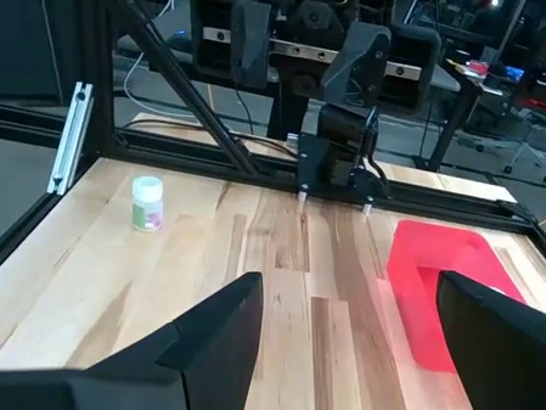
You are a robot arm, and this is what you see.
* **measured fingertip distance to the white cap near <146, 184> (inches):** 15.6
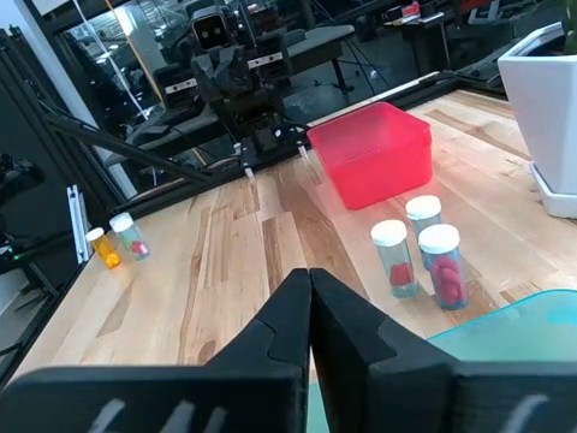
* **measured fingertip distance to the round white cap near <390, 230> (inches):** 8.1
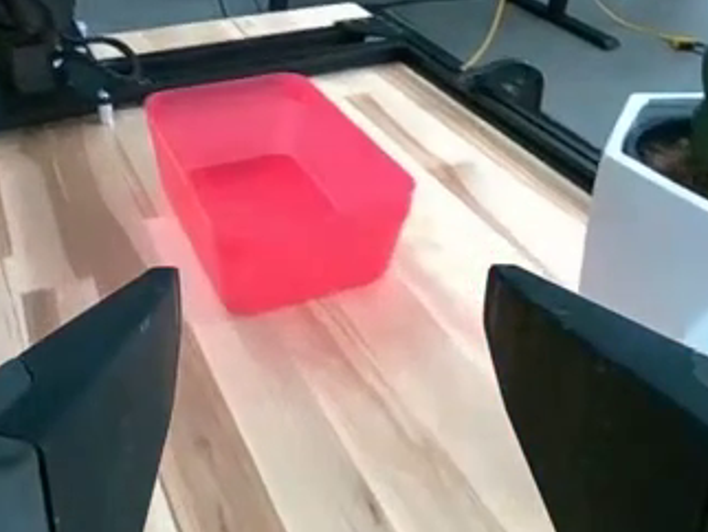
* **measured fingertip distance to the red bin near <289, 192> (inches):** 16.5
